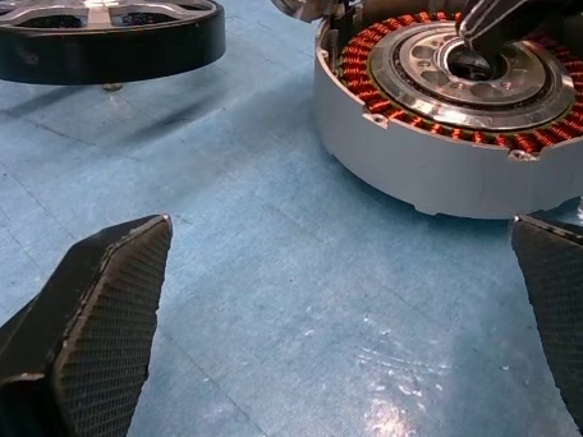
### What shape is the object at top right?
Round, like a short cylinder

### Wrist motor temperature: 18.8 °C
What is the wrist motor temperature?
18.8 °C

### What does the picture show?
Two black gripper fingers over a blue surface, with a grey motor part holding copper windings at the upper right and a black spoked wheel-like part at the upper left.

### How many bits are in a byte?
Eight bits

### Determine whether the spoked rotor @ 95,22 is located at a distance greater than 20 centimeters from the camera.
no

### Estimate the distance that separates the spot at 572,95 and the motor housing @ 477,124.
about 3.3 centimeters

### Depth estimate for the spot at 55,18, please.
about 15.4 centimeters

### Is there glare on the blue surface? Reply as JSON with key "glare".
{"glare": true}

